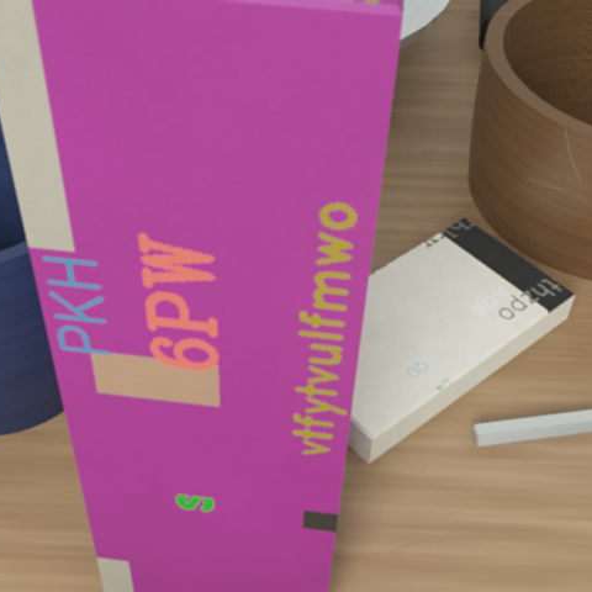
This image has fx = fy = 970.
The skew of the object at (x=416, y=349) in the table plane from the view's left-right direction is 41°.
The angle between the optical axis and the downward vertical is 44°.
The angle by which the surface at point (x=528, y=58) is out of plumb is 3°.
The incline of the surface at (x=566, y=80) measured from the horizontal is 85°.
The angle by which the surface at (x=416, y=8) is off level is 43°.
